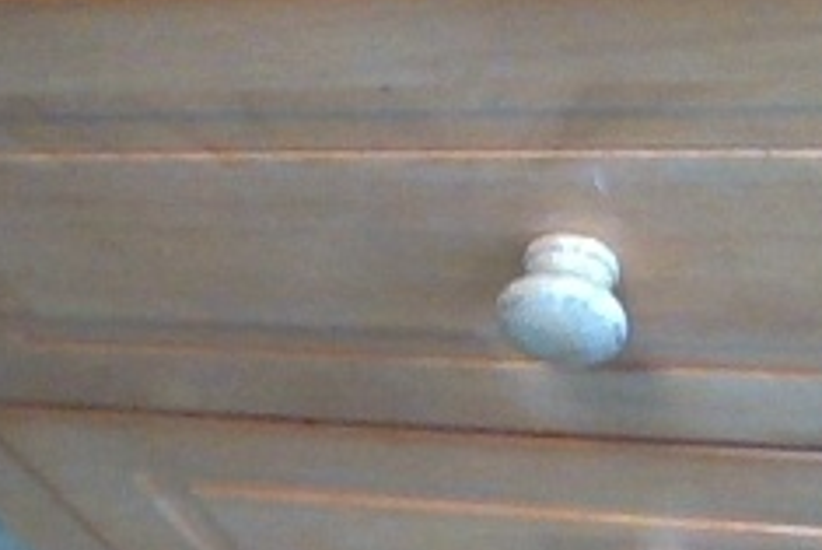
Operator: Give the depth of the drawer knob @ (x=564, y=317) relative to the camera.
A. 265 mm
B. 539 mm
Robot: A
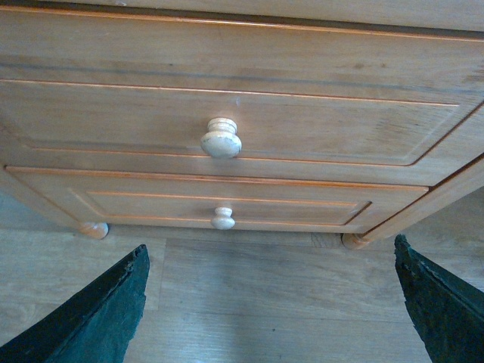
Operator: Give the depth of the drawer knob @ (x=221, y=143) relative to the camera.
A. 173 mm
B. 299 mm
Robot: A
